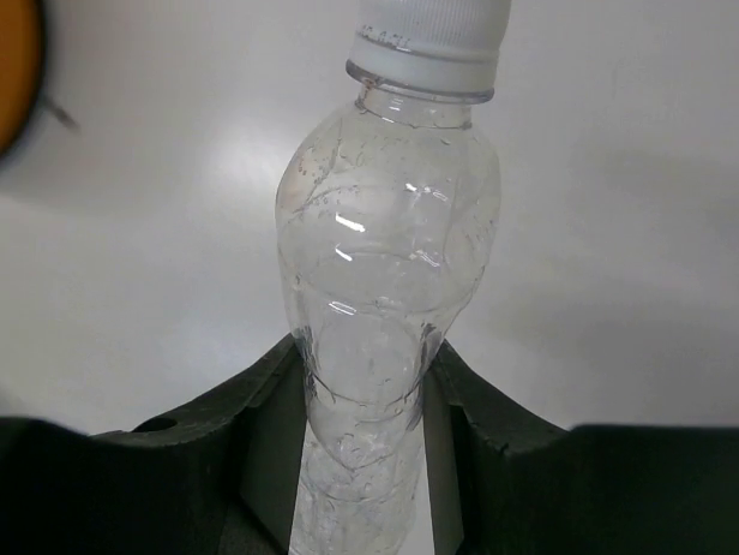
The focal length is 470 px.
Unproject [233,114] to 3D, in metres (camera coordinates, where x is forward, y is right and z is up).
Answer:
(0.334, -0.096, 0.115)

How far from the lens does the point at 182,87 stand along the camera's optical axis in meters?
0.341

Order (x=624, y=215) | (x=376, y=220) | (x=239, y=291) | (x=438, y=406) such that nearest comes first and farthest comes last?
(x=438, y=406), (x=376, y=220), (x=624, y=215), (x=239, y=291)

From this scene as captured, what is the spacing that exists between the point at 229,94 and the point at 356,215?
25.5cm

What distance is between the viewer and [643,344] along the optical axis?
28.2cm

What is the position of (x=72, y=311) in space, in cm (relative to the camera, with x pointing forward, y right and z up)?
(39.9, -24.9, -2.9)

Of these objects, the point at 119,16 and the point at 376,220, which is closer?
the point at 376,220

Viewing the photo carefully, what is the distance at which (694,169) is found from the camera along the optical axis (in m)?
0.261

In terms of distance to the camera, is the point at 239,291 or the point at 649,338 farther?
the point at 239,291

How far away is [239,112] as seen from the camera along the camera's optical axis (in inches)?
13.06

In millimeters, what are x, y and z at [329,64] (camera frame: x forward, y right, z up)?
(310, -26, 140)

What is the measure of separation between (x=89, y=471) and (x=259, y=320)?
315 millimetres

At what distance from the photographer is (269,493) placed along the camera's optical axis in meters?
0.090

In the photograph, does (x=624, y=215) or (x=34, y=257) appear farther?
(x=34, y=257)

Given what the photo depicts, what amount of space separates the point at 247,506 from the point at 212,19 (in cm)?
34.3

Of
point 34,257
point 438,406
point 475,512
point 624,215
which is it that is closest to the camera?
point 475,512

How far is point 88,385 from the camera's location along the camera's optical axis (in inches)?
16.02

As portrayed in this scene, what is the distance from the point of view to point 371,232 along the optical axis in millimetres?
122

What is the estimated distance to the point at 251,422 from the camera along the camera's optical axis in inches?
3.11

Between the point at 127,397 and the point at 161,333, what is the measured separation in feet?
0.227

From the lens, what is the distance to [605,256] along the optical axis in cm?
28.1

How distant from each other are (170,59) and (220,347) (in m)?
0.214

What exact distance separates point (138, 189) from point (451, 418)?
35.4 centimetres
